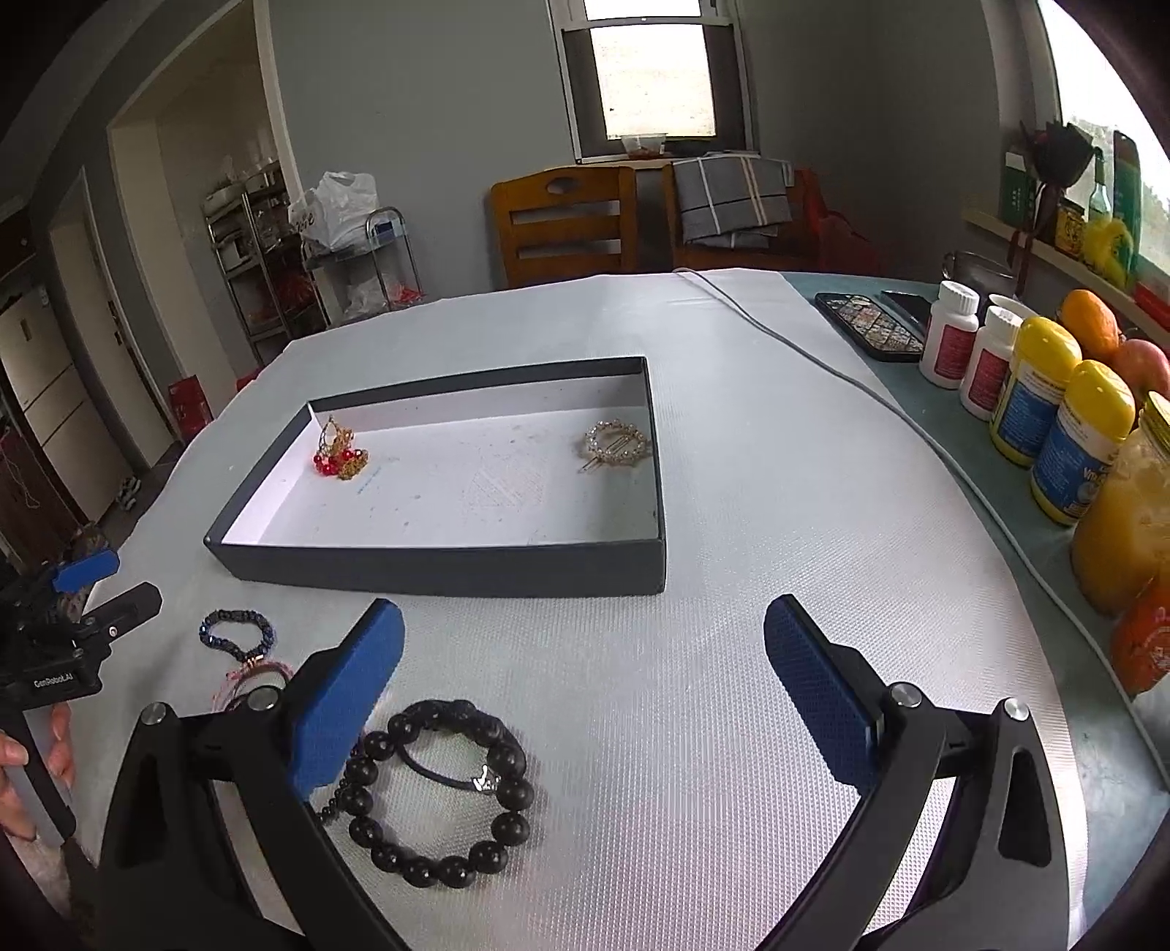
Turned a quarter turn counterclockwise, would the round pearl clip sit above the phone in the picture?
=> no
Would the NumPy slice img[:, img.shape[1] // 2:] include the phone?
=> yes
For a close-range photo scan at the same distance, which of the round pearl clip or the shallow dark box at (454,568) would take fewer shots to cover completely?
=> the round pearl clip
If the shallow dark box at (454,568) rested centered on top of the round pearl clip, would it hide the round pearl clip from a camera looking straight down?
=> yes
